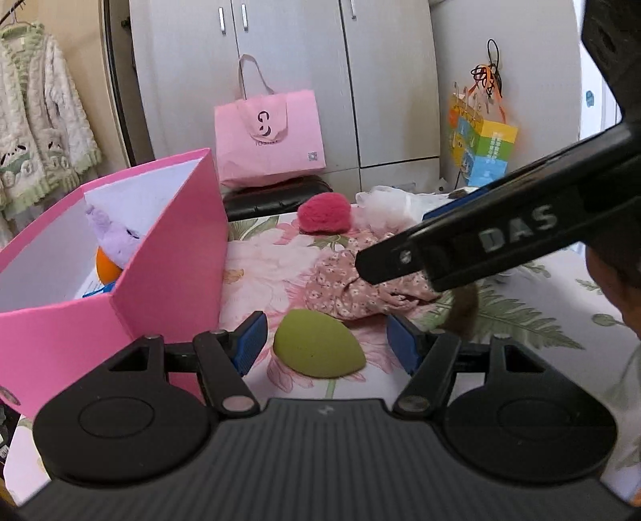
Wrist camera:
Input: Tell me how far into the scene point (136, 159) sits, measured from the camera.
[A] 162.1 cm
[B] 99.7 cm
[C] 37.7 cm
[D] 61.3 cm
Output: [B]
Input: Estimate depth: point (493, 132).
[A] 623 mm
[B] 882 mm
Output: [A]
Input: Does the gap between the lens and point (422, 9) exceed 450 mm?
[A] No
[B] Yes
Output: [B]
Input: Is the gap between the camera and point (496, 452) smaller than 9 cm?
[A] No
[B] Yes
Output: [B]
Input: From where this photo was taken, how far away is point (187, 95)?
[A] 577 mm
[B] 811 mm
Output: [B]
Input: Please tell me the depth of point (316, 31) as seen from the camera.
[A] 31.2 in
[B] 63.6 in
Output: [A]
